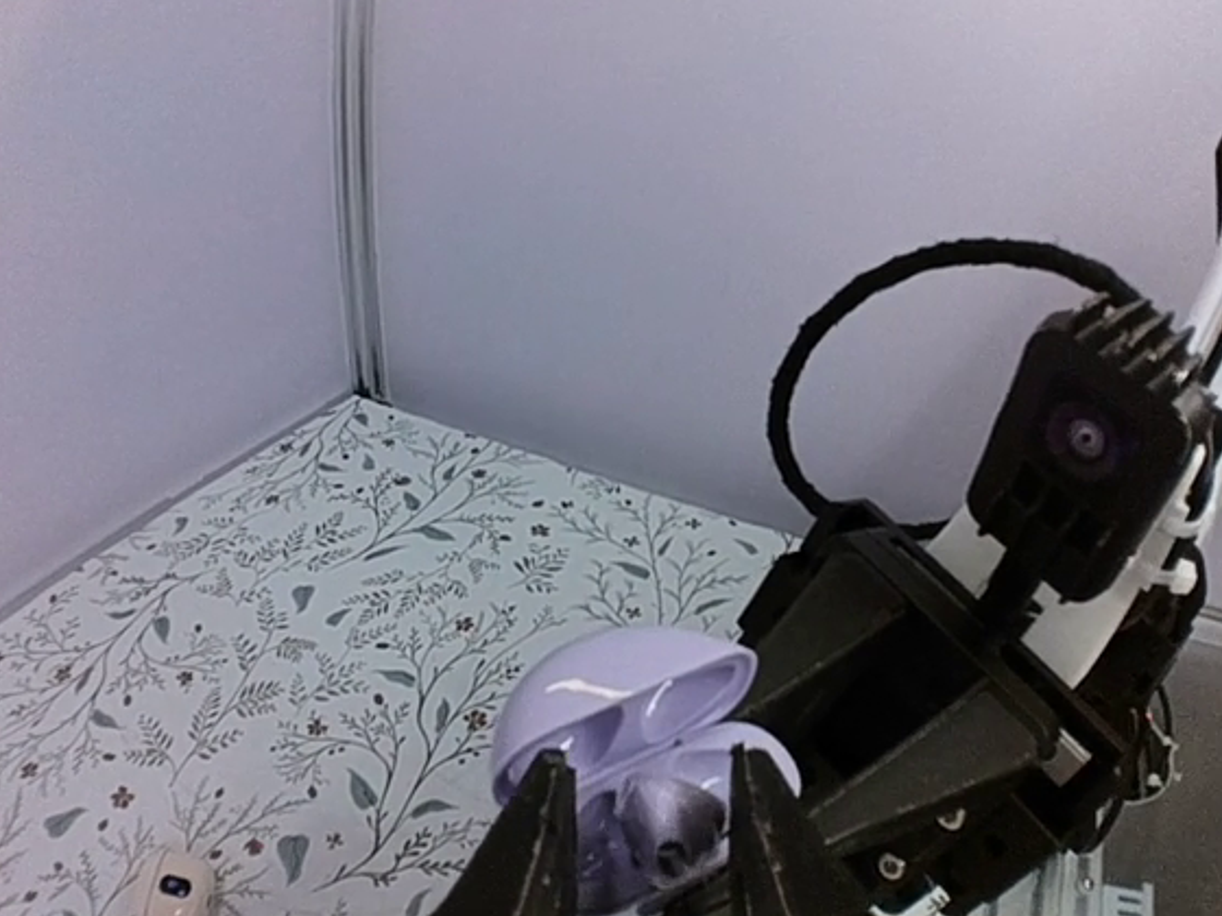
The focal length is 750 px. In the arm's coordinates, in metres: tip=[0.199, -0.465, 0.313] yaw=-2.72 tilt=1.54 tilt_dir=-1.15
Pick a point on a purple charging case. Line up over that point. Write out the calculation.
Purple charging case: at (636, 701)
Where the gripper would land: (648, 802)
Gap right in the image ≈ -0.002 m
Gap up in the image ≈ 0.012 m
Image right, in the arm's axes = (cos(yaw), sin(yaw)) = (cos(-2.72), sin(-2.72)) = (-0.912, -0.409)
Image up, in the arm's axes = (-sin(yaw), cos(yaw)) = (0.409, -0.912)
Move = gap right × image right + gap up × image up = -0.002 × (-0.912, -0.409) + 0.012 × (0.409, -0.912) = (0.007, -0.010) m
Goal = tip + move = (0.199, -0.465) + (0.007, -0.010) = (0.206, -0.475) m
Length of the move = √(0.007² + (-0.010)²) = 0.012 m
Lined up already (within 0.02 m)? 0.012 < 0.02, so yes
